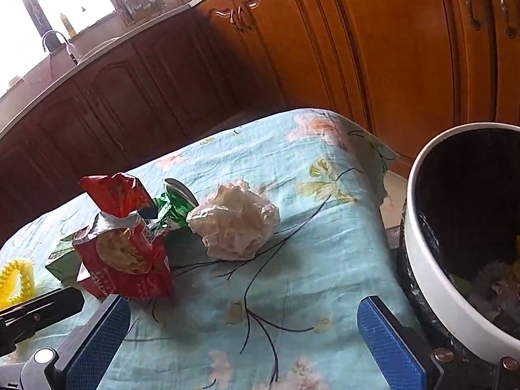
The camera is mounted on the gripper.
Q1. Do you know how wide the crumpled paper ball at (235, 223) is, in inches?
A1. Around 2.2 inches, I'd say.

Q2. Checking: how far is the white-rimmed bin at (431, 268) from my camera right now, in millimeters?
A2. Maybe 110 millimeters.

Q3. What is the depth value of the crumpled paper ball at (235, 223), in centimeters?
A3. I'd estimate 18.6 centimeters.

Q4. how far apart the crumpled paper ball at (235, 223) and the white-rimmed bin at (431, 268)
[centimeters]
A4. approx 12.3 centimeters

